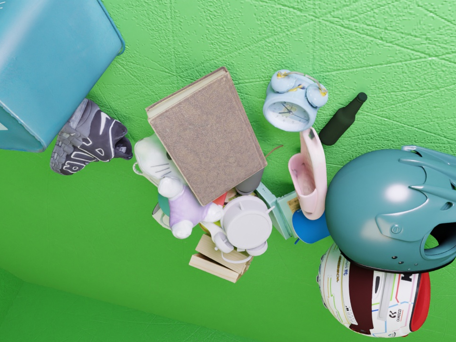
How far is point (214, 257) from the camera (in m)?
1.101
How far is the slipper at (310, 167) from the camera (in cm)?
78.7
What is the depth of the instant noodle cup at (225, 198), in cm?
102.5
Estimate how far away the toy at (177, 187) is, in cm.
82.5
